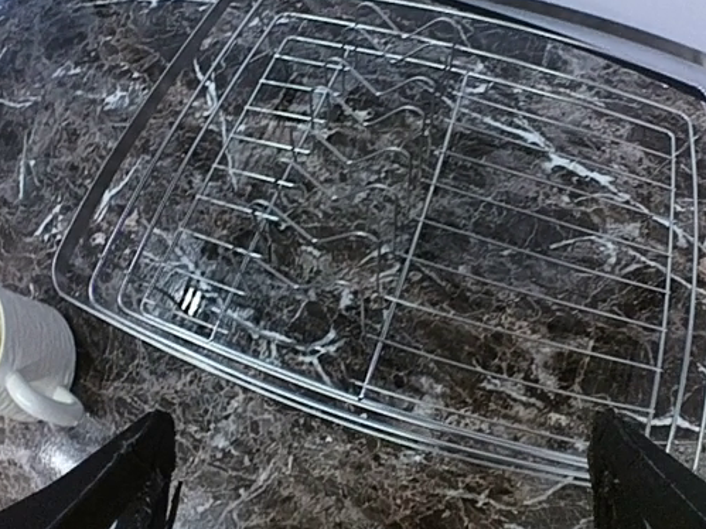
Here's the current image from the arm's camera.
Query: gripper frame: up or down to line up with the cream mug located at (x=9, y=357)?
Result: Down
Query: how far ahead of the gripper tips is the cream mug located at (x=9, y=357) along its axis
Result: 11.5 centimeters
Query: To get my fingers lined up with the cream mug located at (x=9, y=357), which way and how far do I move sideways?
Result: Left by 24.9 centimeters
